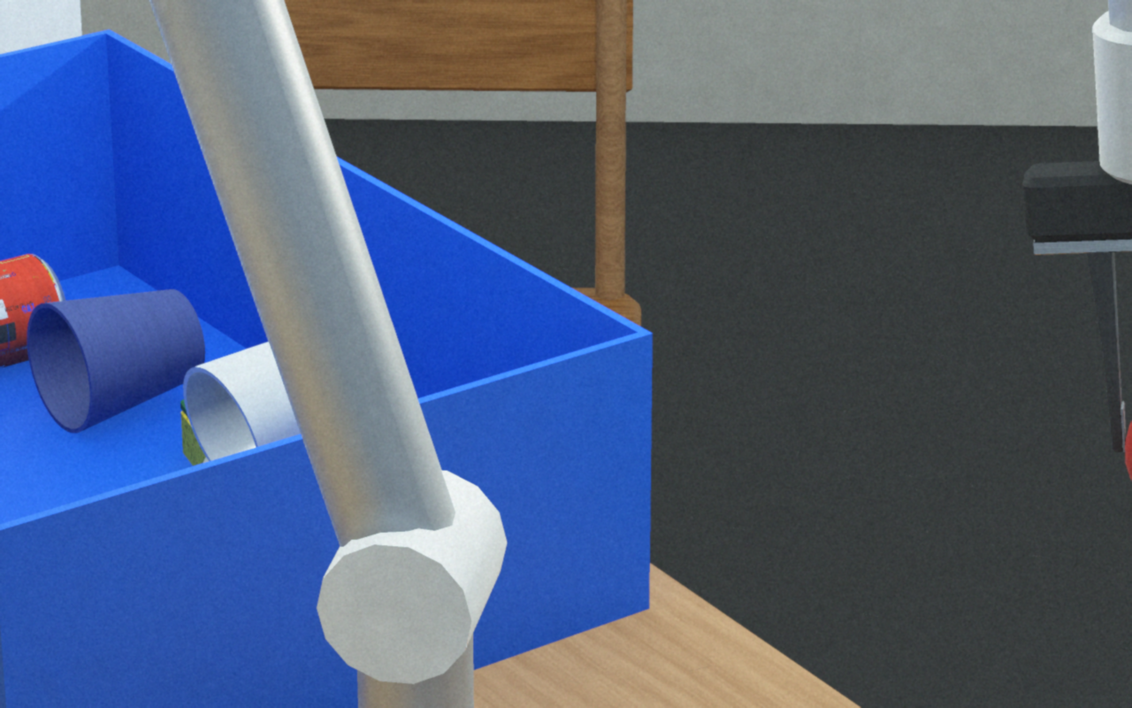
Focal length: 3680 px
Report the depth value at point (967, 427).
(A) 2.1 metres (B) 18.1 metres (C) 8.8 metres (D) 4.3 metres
(D) 4.3 metres
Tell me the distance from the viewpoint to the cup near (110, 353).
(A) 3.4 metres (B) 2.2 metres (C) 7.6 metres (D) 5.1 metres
(B) 2.2 metres
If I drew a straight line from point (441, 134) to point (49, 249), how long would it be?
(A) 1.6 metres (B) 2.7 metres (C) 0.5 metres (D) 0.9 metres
(B) 2.7 metres
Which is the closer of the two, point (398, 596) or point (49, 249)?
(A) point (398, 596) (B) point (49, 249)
(A) point (398, 596)
